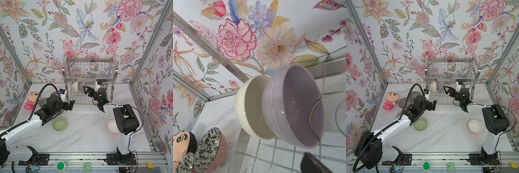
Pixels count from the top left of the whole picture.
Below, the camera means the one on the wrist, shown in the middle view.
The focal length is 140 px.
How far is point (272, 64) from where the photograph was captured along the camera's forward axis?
1.443ft

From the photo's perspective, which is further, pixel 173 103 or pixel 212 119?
pixel 173 103

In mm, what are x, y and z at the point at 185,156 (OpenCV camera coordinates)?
(-253, 223, 424)

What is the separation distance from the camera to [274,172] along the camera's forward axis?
27.7cm

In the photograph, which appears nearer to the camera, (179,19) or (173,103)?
(179,19)

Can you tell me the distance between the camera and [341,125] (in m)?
0.255

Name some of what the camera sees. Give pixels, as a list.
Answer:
- lilac bowl (294, 106)

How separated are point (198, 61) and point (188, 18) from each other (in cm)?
19.5

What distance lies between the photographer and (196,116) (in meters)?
0.728

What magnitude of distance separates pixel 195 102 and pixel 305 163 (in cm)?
75.8

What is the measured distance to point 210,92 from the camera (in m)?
0.728

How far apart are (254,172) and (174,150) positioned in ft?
1.128

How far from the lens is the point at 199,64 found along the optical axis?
0.557 m

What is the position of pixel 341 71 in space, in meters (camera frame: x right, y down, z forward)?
(0.133, -0.024, 0.259)

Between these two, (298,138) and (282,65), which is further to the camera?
(282,65)

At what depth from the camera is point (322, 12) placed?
302mm

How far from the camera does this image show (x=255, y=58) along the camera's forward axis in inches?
17.50

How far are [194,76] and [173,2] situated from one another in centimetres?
35.3
